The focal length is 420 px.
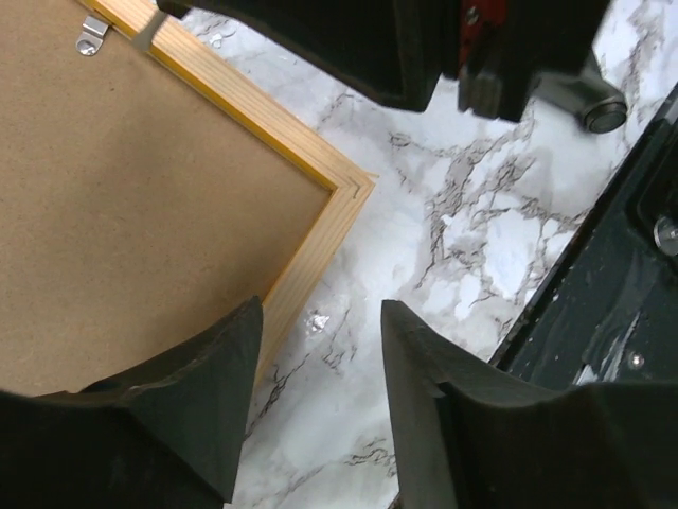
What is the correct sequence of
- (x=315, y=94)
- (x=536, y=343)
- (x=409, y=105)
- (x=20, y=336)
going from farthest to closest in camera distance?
(x=536, y=343) → (x=315, y=94) → (x=20, y=336) → (x=409, y=105)

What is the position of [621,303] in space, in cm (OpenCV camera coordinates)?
(19.1, 3.0, 28.0)

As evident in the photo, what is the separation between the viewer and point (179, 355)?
0.093 m

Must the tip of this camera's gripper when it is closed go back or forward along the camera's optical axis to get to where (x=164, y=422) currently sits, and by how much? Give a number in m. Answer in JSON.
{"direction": "back", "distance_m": 0.083}

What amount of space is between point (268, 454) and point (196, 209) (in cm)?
10.7

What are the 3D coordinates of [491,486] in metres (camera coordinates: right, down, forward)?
(0.019, 0.029, 0.053)

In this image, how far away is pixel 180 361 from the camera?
0.090 m

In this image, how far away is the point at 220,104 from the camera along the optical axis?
6.89 inches

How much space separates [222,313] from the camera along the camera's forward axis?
0.545ft

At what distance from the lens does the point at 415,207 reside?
0.224 meters

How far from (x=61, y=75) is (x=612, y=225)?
1.080 feet

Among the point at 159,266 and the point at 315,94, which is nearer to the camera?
the point at 159,266

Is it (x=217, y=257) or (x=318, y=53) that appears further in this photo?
(x=217, y=257)

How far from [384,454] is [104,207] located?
6.41 inches

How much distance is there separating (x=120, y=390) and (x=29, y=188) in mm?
115

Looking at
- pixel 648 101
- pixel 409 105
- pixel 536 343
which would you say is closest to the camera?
pixel 409 105

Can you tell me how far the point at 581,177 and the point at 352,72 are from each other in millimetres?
264

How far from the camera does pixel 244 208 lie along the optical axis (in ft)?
0.574

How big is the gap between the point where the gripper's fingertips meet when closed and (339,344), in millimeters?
52

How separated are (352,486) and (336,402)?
0.127ft

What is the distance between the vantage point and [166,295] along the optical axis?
0.520 feet

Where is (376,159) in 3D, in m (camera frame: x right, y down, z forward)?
(0.018, -0.053, 0.219)

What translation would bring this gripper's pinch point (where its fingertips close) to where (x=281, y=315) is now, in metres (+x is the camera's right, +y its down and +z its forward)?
(-0.019, 0.005, 0.025)

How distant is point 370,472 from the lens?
19.3 cm

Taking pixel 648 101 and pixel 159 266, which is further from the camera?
pixel 648 101

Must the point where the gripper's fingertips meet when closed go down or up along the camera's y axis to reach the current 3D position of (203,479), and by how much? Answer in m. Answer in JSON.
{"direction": "down", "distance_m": 0.026}

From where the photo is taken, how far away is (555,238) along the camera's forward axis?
264mm
